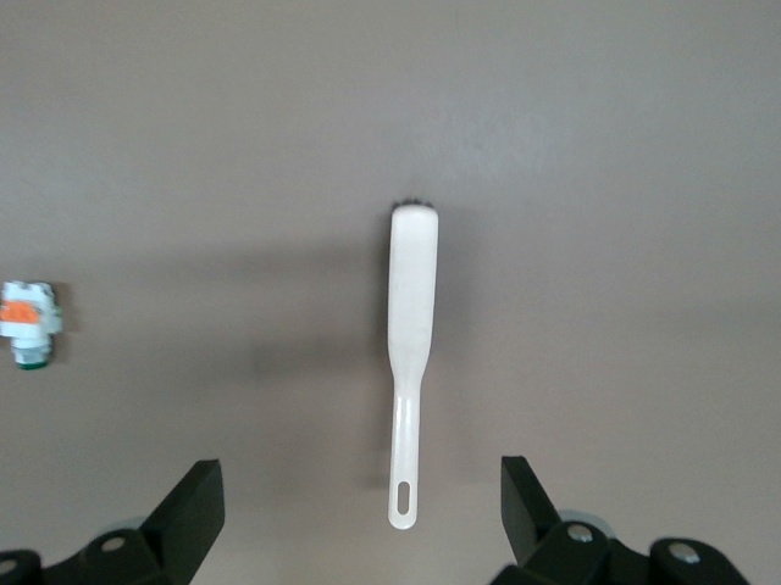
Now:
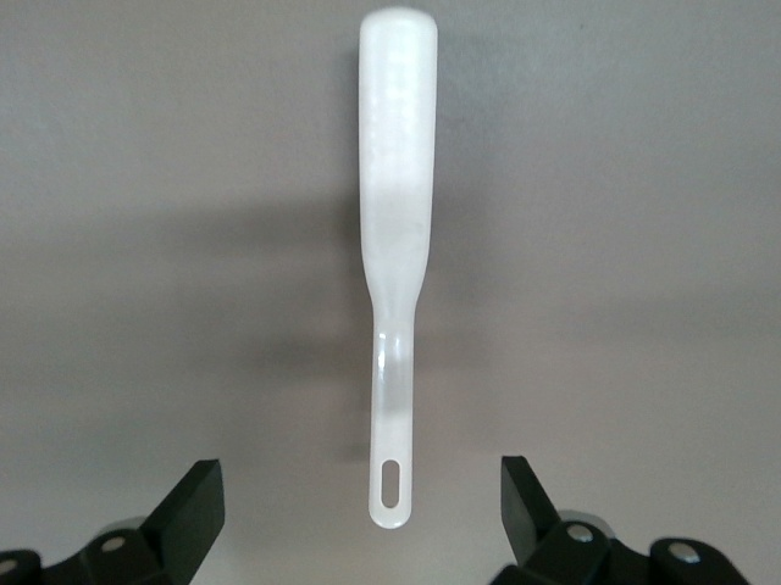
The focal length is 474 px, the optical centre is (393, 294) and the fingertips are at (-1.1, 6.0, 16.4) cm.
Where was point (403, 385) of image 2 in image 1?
[413, 432]
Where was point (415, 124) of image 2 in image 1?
[424, 273]
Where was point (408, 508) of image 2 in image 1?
[414, 515]
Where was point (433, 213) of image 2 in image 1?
[433, 316]
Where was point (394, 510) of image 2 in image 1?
[406, 515]
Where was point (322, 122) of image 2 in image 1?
[361, 253]
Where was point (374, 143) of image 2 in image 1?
[398, 282]
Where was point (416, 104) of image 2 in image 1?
[425, 261]
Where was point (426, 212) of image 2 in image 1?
[429, 322]
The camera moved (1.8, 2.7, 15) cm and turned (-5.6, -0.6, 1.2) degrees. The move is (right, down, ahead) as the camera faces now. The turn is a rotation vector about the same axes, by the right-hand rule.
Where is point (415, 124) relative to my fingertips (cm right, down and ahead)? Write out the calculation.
Match in image 1: (424, 273)
Lens distortion: small
With the camera's turn undone = (424, 273) rotated by (5.6, 0.6, -1.2) degrees = (428, 225)
Disparity in y = 225 - 124 = 101 px
Pixels from centre = 225 - 294 = -69 px
Depth = (focal length · move down - pixels from centre · move ahead) / disparity = (474 · 2.7 - (-69) · 15) / 101 = (1279.8 - (-1035)) / 101 = 2314.8 / 101 = 22.9 cm
Right of the camera = (x - centre x) · depth / focal length = (415 - 393) · 22.9 / 474 = 1.1 cm
Down from the camera = (y - centre y) · depth / focal length = (124 - 294) · 22.9 / 474 = -8.2 cm
Offset = (right, down, depth) - fingertips = (1.1, -8.2, 22.9) - (-1.1, 6.0, 16.4) = (2.2, -14.2, 6.5) cm
Between the fingers? no
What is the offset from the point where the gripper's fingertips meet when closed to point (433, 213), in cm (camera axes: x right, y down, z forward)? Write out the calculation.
Match in image 1: (433, 316)
Lens distortion: small
With the camera's turn undone = (433, 316) rotated by (5.6, 0.6, -1.2) degrees = (438, 269)
Disparity in y = 269 - 213 = 56 px
Pixels from centre = 269 - 294 = -25 px
Depth = (focal length · move down - pixels from centre · move ahead) / disparity = (474 · 2.7 - (-25) · 15) / 56 = (1279.8 - (-375)) / 56 = 1654.8 / 56 = 29.6 cm
Right of the camera = (x - centre x) · depth / focal length = (433 - 393) · 29.6 / 474 = 2.5 cm
Down from the camera = (y - centre y) · depth / focal length = (213 - 294) · 29.6 / 474 = -5.1 cm
Offset = (right, down, depth) - fingertips = (2.5, -5.1, 29.6) - (-1.1, 6.0, 16.4) = (3.6, -11.1, 13.2) cm
Between the fingers? no
